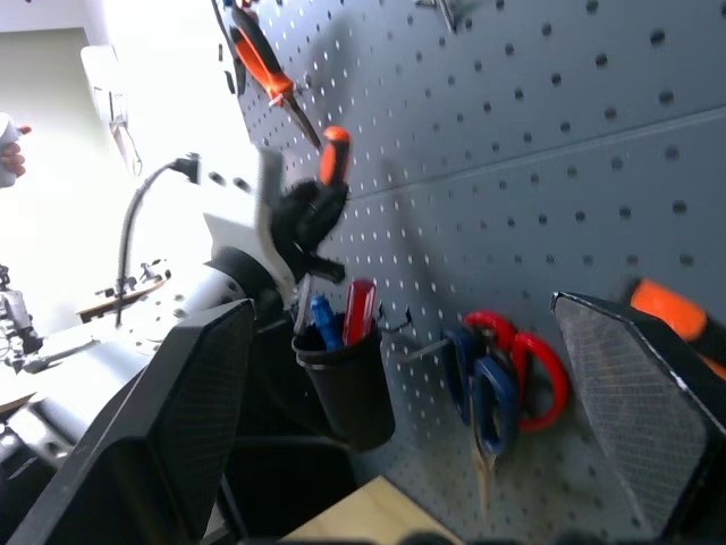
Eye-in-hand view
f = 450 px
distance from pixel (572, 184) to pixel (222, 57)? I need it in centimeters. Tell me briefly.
The real-world distance between pixel (572, 184) and pixel (222, 57) is approximately 44.2 cm.

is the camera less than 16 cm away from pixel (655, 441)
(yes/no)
yes

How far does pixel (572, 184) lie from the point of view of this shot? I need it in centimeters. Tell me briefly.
Relative to the camera, pixel (572, 184) sits at a depth of 24.3 cm.

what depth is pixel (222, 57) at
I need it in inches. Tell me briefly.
From where the picture was taken, pixel (222, 57) is about 20.6 in away.

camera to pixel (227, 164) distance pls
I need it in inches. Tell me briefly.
In camera coordinates, pixel (227, 164) has a depth of 10.1 in.

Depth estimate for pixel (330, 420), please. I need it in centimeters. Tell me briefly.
The distance between the lens and pixel (330, 420) is 42.3 cm.

